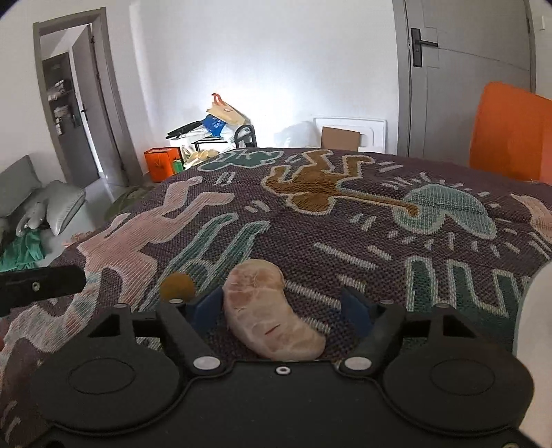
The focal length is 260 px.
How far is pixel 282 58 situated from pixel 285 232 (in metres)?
1.591

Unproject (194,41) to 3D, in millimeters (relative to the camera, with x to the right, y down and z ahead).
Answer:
(-685, -1447, 1521)

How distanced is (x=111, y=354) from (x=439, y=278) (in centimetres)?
19.4

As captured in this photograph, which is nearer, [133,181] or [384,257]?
[384,257]

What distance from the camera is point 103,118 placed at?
2.028m

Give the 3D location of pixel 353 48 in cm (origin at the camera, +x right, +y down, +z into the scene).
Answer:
(40.6, -103.5, 118.4)

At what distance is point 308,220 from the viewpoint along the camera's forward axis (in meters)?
0.243

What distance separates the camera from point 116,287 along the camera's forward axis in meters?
0.192

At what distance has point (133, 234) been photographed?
263 millimetres

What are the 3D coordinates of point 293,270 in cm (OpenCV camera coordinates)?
(0.8, 3.2, 19.3)

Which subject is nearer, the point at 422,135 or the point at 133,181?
the point at 422,135

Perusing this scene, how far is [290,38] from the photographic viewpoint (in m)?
1.289

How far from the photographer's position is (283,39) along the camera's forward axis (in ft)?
4.296

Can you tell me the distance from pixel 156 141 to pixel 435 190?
2.671m

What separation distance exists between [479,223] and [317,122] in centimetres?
151.0

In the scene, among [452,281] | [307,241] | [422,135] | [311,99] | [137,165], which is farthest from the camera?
[137,165]

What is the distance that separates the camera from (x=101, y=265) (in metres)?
0.217

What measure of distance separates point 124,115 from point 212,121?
47.93 inches

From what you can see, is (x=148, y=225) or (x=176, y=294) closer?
(x=176, y=294)

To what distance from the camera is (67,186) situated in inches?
47.93

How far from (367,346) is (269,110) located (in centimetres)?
180.1

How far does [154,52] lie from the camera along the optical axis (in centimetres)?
169.4

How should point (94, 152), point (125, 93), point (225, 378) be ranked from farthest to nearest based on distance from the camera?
point (94, 152)
point (125, 93)
point (225, 378)
